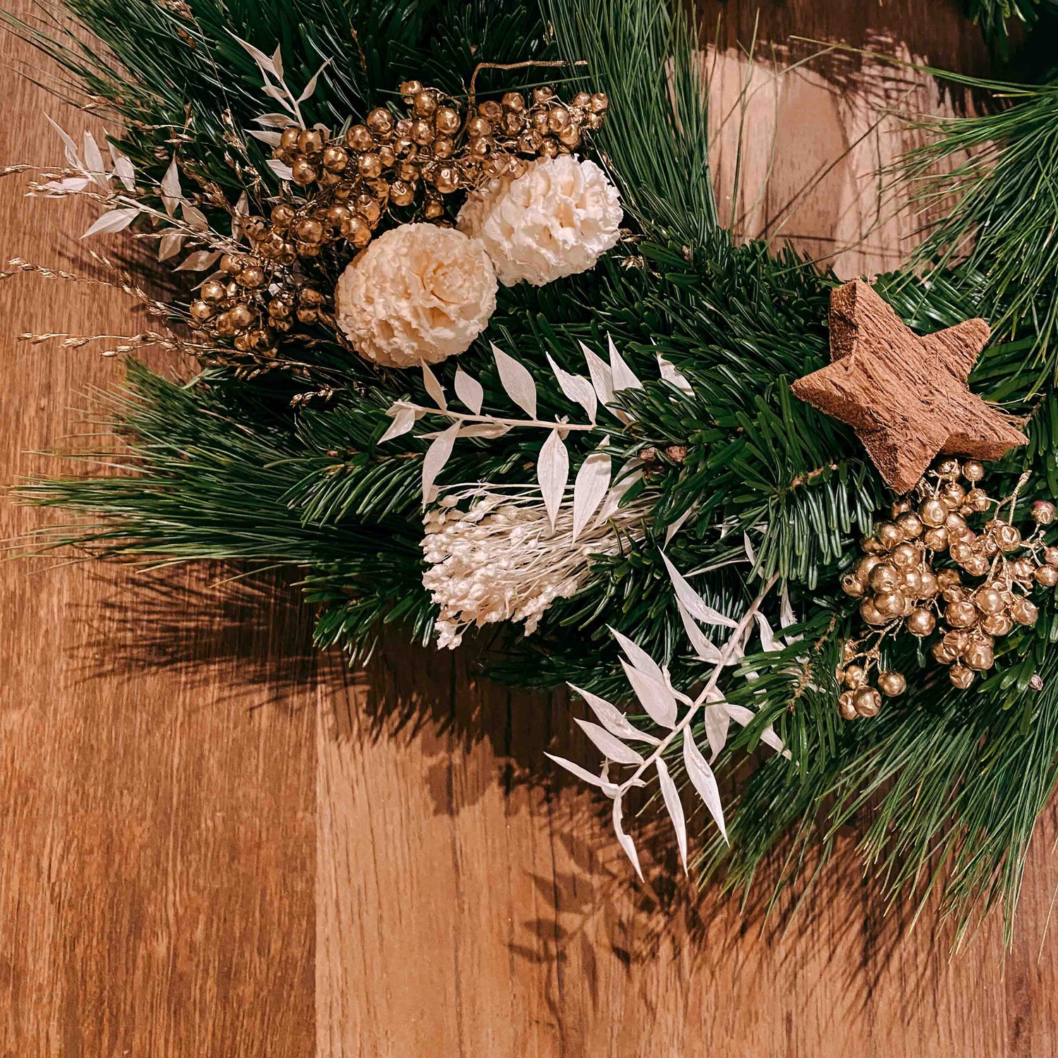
Estimate the physical length of the gold berry cluster at (372,192) from the picture. (in mm) Tell me briefly. Approximately 160 millimeters.
How far should the jaws open to grab the brown star ornament in mm? Tell me briefly. 70 millimeters, roughly.
Planning a pinch grasp on the white leaf cluster at (668,719): how wide is it in mm? Tell me briefly. Looks like 72 millimeters.
Not the pixel distance, the real one: how far is the dried botanical stem at (704,690) from the bleached leaf at (673,808) in mm? Tell me briefly. Roughly 45 millimeters in a straight line.
